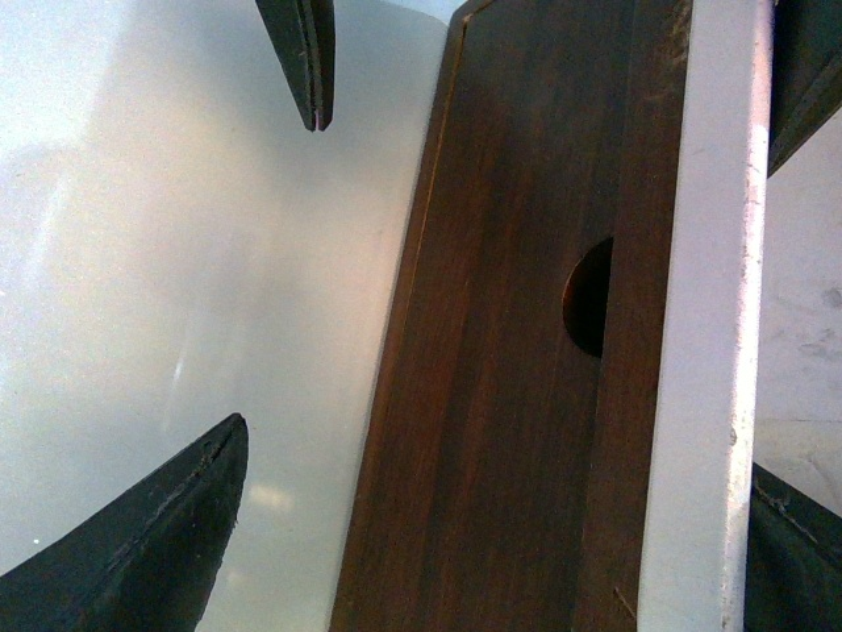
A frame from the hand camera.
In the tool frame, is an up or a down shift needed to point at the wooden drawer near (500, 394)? down
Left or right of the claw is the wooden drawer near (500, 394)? right
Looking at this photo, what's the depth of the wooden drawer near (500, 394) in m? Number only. 0.179
